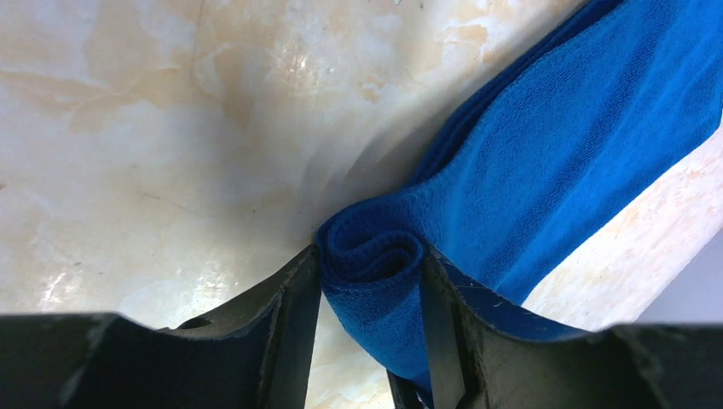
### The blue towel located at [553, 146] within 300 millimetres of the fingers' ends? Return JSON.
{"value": true}

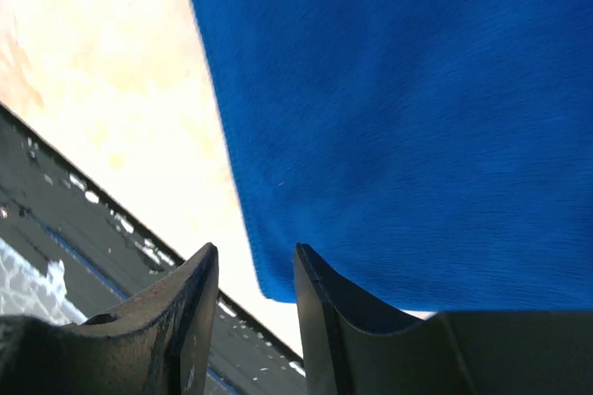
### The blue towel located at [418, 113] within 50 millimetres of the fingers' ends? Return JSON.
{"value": false}

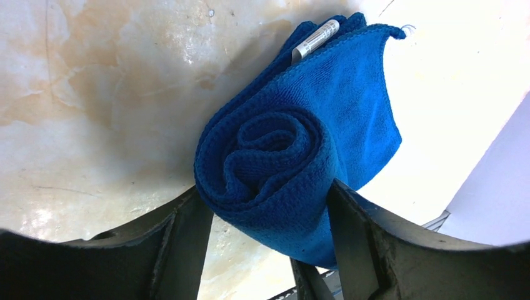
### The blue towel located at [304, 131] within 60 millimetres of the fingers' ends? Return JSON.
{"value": true}

